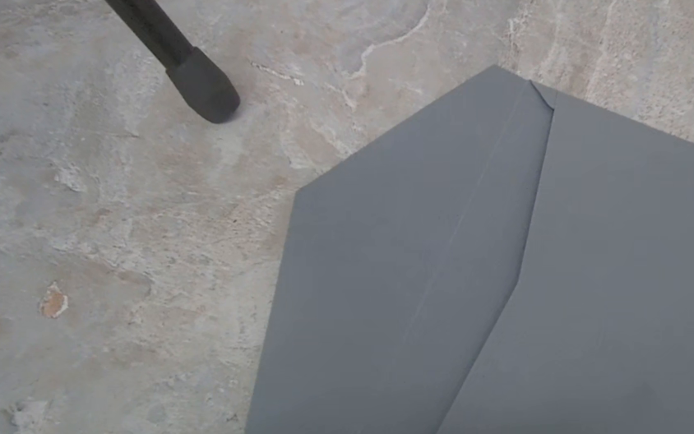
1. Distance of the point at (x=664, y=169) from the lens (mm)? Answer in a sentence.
From the lens, the point at (x=664, y=169) is about 224 mm away.
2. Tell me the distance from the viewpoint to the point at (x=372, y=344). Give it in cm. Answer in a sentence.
Along the camera's viewing axis, the point at (x=372, y=344) is 18.3 cm out.
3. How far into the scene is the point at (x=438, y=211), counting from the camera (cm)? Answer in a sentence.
The camera sees the point at (x=438, y=211) at a depth of 21.3 cm.
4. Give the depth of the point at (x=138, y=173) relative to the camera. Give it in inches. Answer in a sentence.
The distance from the camera to the point at (x=138, y=173) is 9.5 in.
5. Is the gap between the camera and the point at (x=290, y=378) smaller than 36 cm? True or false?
true
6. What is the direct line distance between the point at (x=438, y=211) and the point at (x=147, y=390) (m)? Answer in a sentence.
Measured in 3D, the distance from the point at (x=438, y=211) to the point at (x=147, y=390) is 0.110 m.
